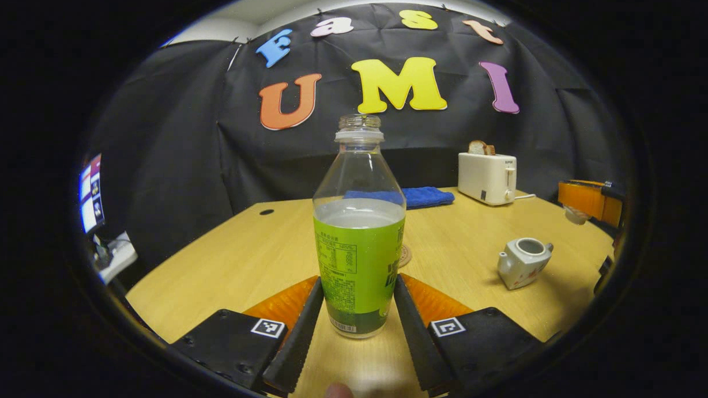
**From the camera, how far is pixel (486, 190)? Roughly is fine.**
around 41 centimeters

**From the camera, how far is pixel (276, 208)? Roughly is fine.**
around 59 centimeters

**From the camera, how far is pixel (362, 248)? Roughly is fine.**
around 10 centimeters

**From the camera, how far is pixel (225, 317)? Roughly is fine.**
around 6 centimeters

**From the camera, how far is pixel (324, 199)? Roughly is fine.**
around 10 centimeters

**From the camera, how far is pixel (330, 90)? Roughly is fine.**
around 58 centimeters

